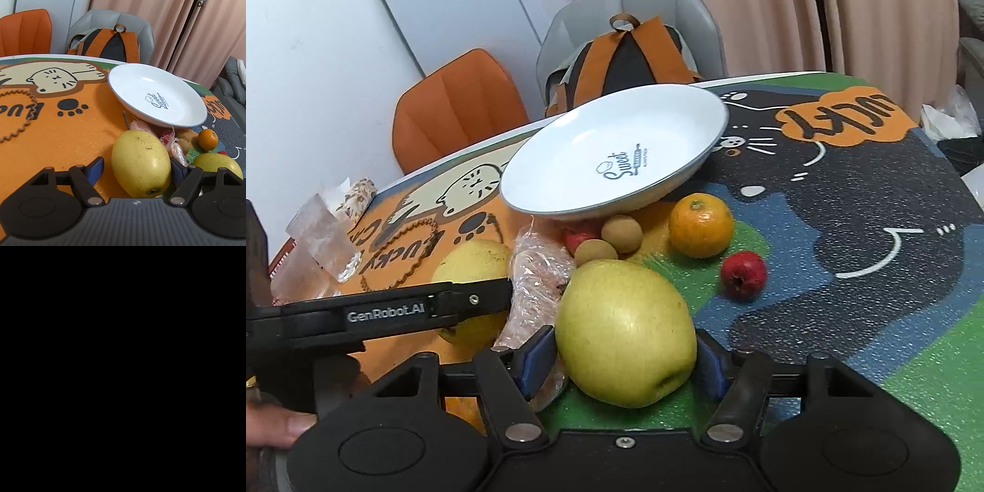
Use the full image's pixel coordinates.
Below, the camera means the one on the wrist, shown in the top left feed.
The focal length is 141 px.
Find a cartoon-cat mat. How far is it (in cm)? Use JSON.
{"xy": [43, 123], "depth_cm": 17.2}
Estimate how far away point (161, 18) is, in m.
1.089
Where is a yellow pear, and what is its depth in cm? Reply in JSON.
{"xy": [140, 162], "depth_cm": 11.4}
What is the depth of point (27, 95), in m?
0.196
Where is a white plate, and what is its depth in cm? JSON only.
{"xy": [157, 94], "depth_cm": 30.0}
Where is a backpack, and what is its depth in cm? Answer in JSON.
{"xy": [109, 43], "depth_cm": 56.0}
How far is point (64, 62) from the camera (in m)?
0.312
